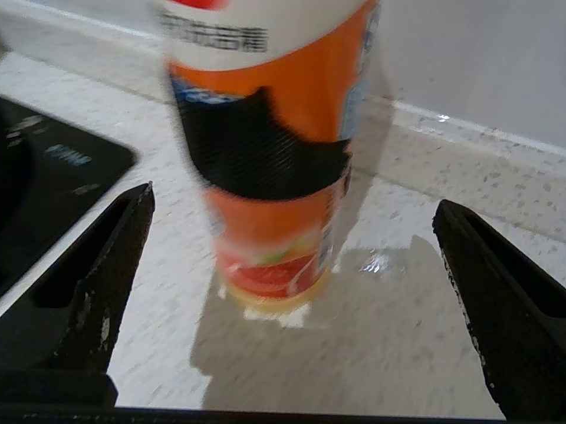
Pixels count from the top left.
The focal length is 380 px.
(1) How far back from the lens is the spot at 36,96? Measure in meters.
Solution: Looks like 0.284 meters.
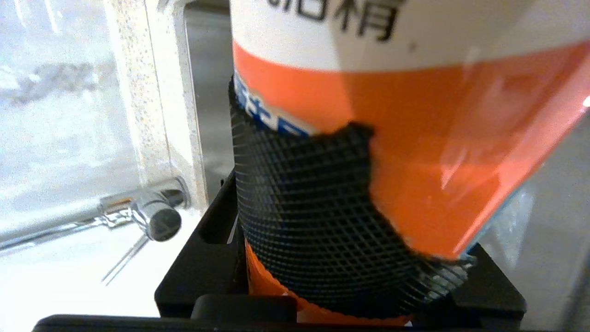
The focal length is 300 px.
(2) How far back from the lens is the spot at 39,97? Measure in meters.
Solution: Looks like 0.339 meters.
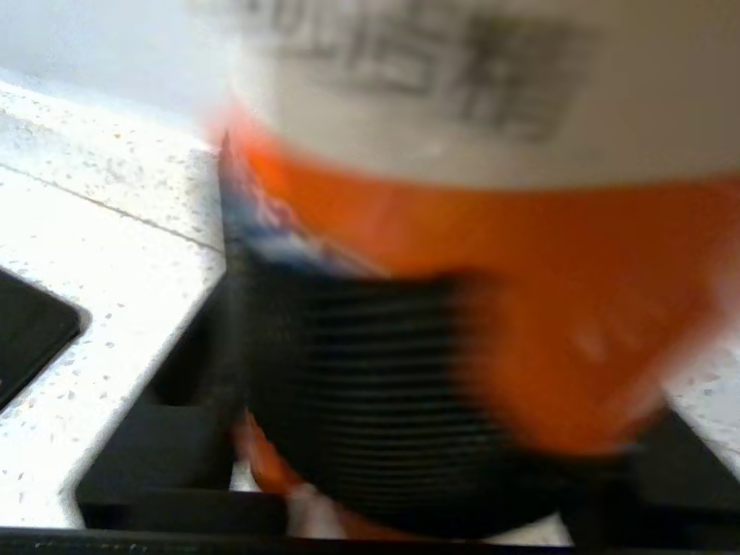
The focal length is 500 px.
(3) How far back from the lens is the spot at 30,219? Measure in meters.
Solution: Looks like 0.227 meters.
